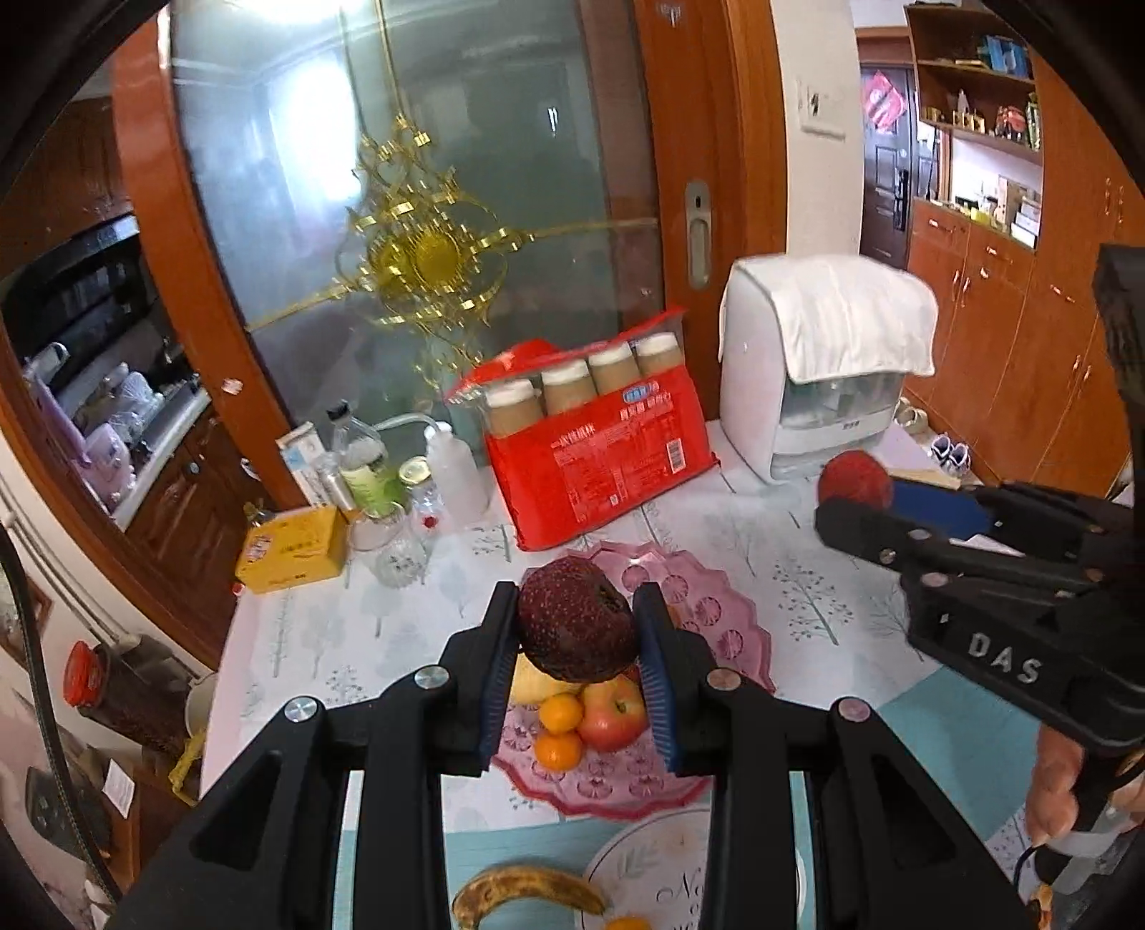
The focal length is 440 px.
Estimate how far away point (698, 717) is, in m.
0.072
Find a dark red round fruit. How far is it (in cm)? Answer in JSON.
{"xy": [578, 627], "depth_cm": 10.0}
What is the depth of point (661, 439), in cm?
54.2
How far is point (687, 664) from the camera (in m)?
0.084
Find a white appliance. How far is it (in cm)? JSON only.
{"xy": [785, 421], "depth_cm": 49.0}
